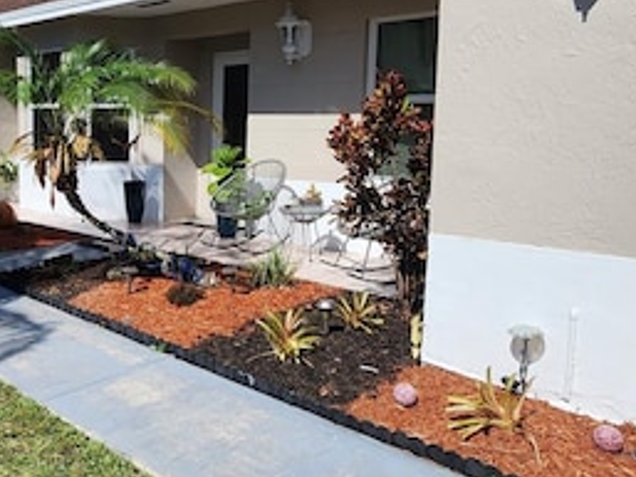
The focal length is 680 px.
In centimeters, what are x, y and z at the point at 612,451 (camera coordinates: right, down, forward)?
(150, 111, 395)

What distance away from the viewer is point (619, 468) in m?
3.83

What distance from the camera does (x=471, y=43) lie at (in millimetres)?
4350

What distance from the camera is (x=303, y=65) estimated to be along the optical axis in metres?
8.85

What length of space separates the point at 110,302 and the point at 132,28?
19.6 feet

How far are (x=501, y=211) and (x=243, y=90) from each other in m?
6.65

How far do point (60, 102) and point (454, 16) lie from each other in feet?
13.2

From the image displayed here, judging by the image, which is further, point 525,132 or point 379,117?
point 379,117

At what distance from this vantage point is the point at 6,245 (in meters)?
8.28

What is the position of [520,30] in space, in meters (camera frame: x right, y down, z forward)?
(1.13, -1.21, 4.16)

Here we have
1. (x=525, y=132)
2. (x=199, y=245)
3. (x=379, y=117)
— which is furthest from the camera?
(x=199, y=245)

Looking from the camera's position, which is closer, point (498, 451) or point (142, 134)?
point (498, 451)

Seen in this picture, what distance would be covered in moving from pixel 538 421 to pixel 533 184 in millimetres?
1369

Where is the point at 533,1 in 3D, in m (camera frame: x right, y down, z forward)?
(1.18, -1.36, 4.09)

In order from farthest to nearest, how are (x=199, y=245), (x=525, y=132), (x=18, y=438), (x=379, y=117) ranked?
(x=199, y=245) → (x=379, y=117) → (x=525, y=132) → (x=18, y=438)

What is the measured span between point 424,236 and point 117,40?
6.85 m

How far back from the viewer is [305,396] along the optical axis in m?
4.32

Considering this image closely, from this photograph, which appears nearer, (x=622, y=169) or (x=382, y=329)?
(x=622, y=169)

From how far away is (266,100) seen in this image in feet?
30.5

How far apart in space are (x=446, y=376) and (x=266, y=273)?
2.53 metres

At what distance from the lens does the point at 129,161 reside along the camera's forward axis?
10.6 meters

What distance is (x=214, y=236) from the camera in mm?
9575

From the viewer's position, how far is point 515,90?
4225 millimetres
